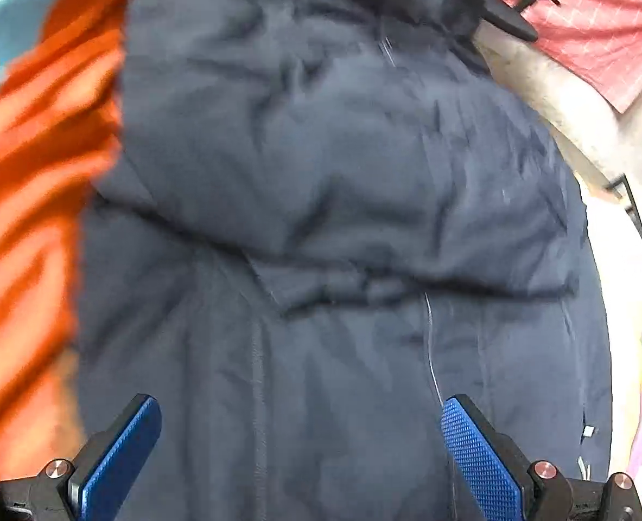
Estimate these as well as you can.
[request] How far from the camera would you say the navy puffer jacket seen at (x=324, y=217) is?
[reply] 231 mm
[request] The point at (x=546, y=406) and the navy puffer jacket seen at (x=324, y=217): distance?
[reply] 261 mm
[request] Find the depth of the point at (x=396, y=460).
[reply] 179 mm
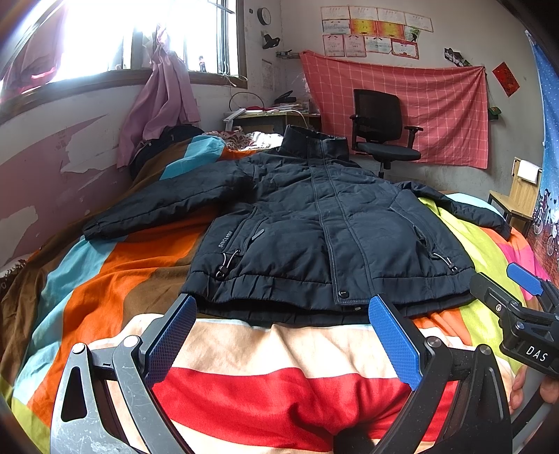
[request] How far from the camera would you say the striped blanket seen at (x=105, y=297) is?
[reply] 234 mm
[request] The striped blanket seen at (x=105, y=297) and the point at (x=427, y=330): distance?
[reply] 475 mm
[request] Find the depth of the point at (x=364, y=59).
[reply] 1403 mm
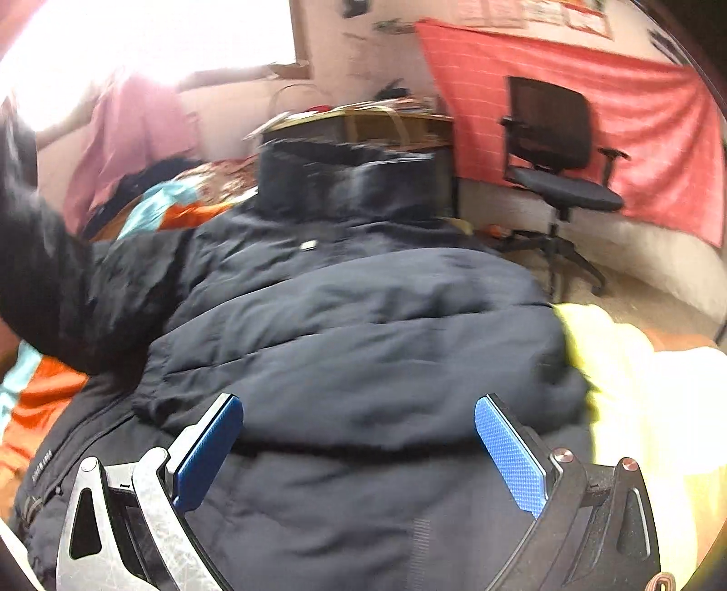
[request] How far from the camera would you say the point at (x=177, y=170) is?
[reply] 551 mm
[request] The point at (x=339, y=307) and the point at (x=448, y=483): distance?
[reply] 154 mm
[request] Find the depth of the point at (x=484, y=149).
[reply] 1225 mm
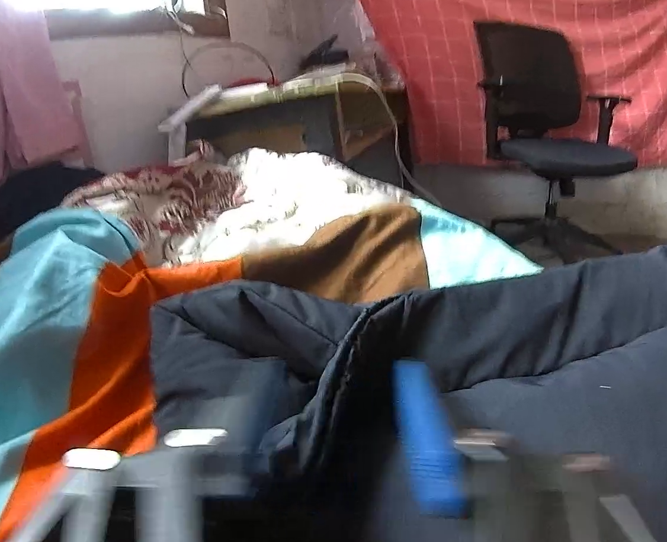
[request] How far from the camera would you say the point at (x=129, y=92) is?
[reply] 578 mm
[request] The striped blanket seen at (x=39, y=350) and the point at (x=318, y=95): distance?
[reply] 554 mm
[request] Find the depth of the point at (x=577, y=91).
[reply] 1078 mm
